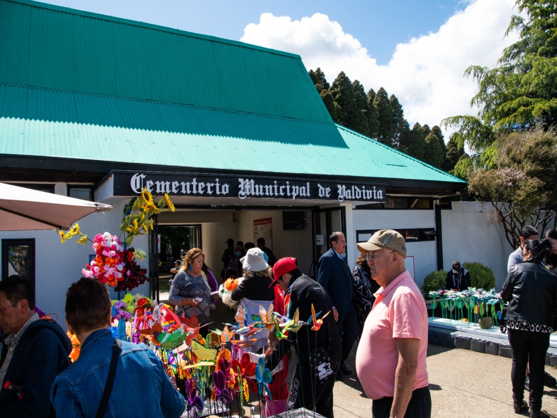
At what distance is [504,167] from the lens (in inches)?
456

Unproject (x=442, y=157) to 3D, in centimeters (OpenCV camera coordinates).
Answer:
(1162, -366, 3103)

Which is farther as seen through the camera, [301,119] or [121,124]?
[301,119]

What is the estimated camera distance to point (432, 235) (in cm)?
1148

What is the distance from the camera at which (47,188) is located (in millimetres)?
7195

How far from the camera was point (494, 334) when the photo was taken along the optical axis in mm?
6820

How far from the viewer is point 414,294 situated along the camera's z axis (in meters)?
2.41

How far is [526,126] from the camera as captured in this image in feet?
51.4

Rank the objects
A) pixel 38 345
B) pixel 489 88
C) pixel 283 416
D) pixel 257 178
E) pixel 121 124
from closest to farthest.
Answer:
pixel 38 345, pixel 283 416, pixel 257 178, pixel 121 124, pixel 489 88

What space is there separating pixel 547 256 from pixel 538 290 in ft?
4.79

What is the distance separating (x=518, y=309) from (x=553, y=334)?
3067 millimetres

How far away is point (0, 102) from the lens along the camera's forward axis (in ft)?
27.1

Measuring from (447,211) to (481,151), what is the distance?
6045 millimetres

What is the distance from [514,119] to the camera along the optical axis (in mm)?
15461

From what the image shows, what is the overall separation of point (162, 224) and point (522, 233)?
955cm

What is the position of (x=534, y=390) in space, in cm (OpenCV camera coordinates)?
(253, 180, 433)

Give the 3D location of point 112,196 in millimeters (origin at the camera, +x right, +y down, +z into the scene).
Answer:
(-2347, -181, 6199)

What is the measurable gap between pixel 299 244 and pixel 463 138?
8959 mm

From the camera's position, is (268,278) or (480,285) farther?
(480,285)

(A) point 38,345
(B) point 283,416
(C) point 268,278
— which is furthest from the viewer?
(C) point 268,278

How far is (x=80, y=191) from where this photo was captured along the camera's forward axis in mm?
7461

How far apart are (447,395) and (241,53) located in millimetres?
10640

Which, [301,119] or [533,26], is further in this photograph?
[533,26]
